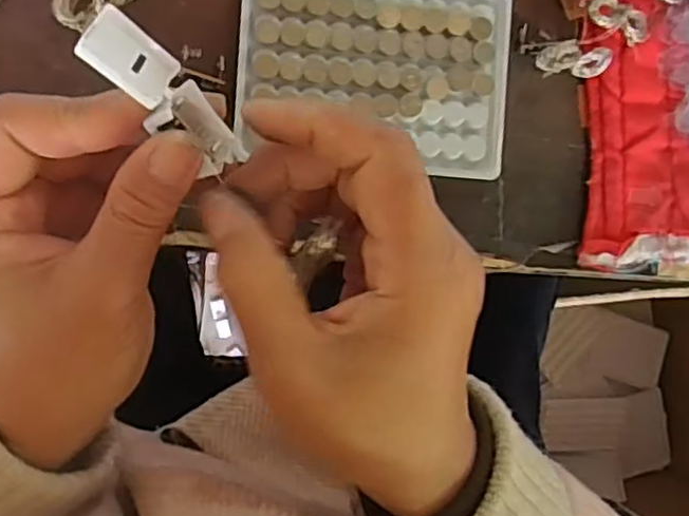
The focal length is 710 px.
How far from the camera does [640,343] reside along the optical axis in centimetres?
106.4

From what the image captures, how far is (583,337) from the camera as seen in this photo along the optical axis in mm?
1038

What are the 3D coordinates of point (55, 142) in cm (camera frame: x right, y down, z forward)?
(-8.4, -3.4, 20.4)

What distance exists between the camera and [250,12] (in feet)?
1.07

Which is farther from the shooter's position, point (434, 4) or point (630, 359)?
point (630, 359)

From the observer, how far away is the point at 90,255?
0.691ft

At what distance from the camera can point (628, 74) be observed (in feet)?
1.19

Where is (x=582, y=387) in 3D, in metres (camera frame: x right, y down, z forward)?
(0.341, 0.186, 1.034)

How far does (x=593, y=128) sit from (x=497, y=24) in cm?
7.3

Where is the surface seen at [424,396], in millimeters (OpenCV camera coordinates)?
(23, 41, 212)

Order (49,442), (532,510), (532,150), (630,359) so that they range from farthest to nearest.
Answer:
(630,359), (532,150), (532,510), (49,442)

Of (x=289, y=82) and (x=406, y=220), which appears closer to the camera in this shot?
(x=406, y=220)

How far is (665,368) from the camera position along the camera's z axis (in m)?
1.07

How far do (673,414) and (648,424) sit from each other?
38 mm

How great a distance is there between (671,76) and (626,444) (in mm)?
811

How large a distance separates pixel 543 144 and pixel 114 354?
242mm

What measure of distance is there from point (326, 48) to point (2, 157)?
0.562ft

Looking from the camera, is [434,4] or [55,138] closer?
[55,138]

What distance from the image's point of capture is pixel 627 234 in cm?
36.7

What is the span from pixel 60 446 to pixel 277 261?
0.331ft

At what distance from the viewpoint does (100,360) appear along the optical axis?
0.22 meters

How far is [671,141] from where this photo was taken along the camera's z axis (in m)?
0.37

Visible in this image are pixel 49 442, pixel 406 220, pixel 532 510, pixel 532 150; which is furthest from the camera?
pixel 532 150
